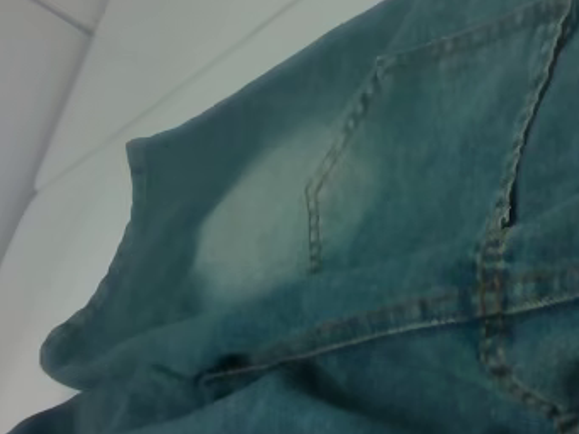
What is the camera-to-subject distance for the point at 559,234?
0.840 ft

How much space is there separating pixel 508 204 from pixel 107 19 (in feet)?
2.590

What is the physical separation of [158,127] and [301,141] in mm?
269

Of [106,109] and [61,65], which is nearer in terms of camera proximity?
[106,109]

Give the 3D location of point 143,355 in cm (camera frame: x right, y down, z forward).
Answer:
(-6.6, 6.3, 46.8)

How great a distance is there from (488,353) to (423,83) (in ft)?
0.471

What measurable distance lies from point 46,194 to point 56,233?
0.337 ft

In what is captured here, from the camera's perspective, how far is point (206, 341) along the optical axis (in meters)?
0.406

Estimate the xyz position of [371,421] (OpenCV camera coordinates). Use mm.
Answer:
(24, 60, 301)

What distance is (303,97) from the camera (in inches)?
19.29

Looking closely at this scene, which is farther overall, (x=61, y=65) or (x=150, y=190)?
(x=61, y=65)

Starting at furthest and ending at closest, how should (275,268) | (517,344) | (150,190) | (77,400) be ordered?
(150,190) > (77,400) > (275,268) > (517,344)

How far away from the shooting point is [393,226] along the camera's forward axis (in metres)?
0.369

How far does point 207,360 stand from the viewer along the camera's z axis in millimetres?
408

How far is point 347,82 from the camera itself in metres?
0.453

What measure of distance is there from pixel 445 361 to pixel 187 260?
0.281 m

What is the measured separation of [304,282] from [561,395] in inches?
4.93

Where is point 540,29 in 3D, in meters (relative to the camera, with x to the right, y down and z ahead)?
(0.081, -0.061, 0.332)

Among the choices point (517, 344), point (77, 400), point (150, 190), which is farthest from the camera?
point (150, 190)

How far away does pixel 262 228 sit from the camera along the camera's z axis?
0.477m

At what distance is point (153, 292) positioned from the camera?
1.871ft

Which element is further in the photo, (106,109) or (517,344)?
(106,109)

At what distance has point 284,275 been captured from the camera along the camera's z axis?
1.428ft
